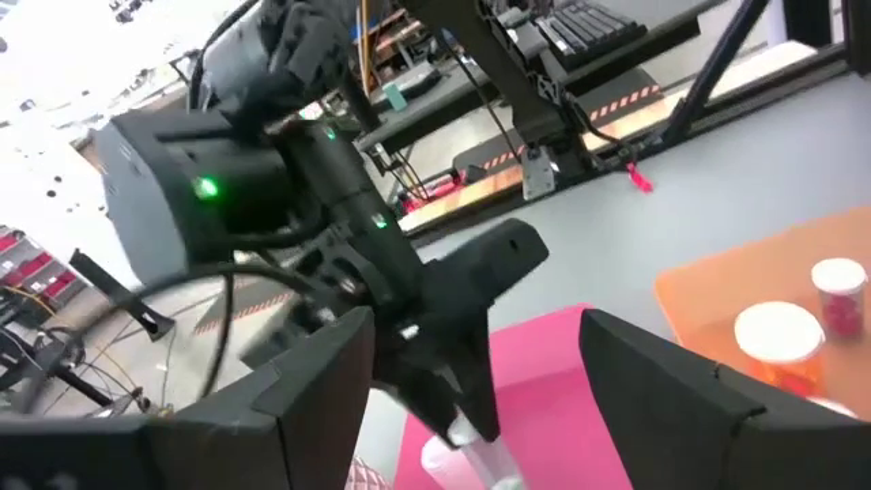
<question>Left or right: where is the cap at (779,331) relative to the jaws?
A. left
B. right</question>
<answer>B.</answer>
